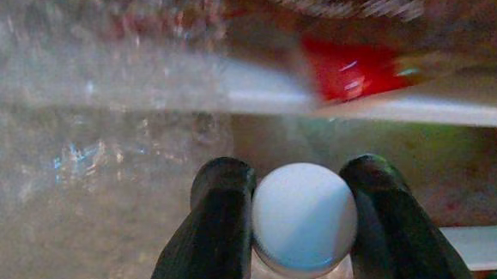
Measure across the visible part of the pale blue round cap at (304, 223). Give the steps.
Real span ≈ 2.7 cm
Edges: (304, 163), (304, 276)
Apparent span = 276 - 163 = 113 px
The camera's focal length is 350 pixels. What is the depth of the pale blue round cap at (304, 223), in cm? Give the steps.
Distance from the camera = focal length · real span / apparent span = 350 · 2.7 / 113 = 8.4 cm
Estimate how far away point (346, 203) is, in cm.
8.3
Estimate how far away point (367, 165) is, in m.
0.09
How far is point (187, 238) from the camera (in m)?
0.07
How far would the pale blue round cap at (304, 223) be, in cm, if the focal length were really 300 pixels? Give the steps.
Distance from the camera = focal length · real span / apparent span = 300 · 2.7 / 113 = 7.2 cm
